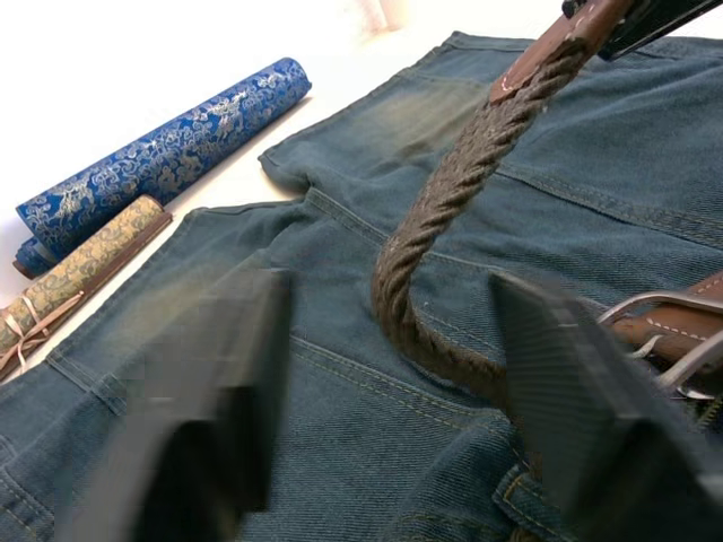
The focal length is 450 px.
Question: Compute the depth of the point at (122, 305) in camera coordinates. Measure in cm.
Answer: 39.7

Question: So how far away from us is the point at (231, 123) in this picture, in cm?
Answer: 56.4

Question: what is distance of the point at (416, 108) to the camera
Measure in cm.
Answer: 43.2

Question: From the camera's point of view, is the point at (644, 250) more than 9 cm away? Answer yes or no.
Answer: yes

